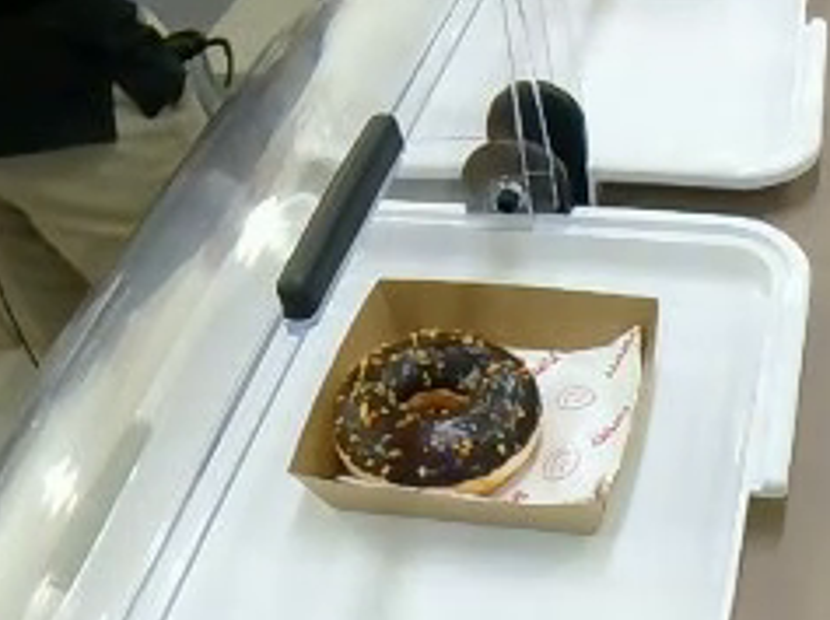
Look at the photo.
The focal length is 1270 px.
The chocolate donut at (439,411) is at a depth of 0.561 metres.
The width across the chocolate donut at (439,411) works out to 0.091 metres.
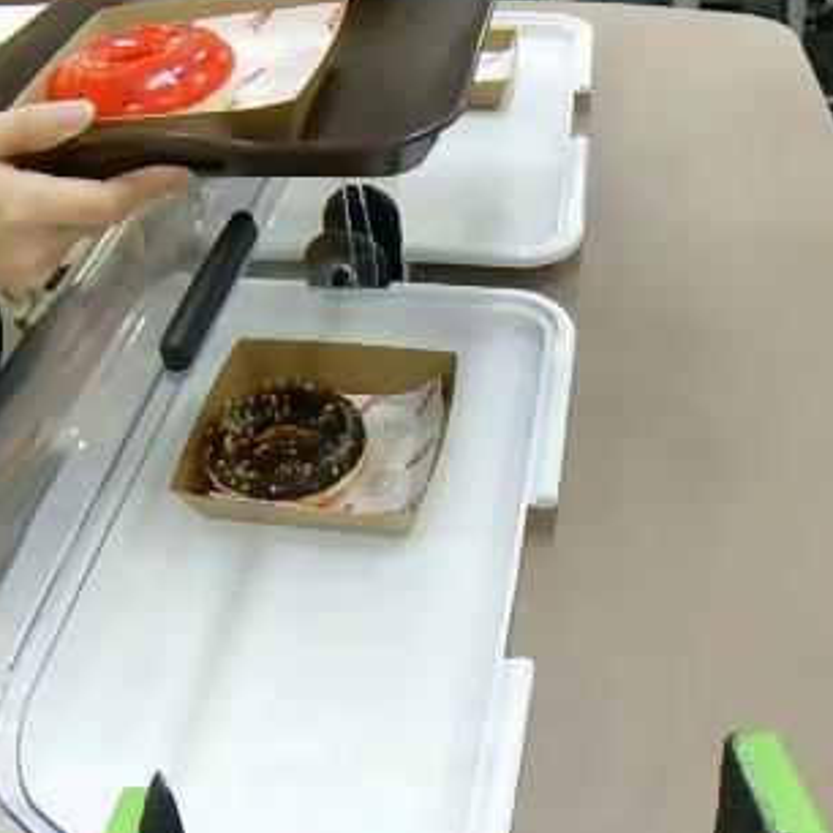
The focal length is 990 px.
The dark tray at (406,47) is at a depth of 0.505 metres.
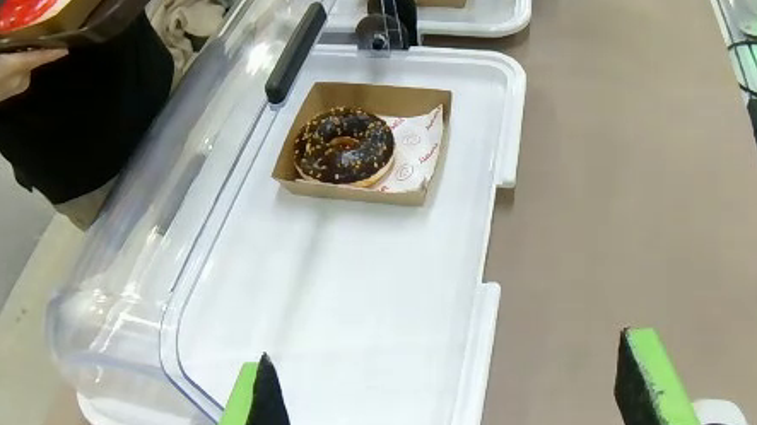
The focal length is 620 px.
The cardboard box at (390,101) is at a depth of 0.605 metres.
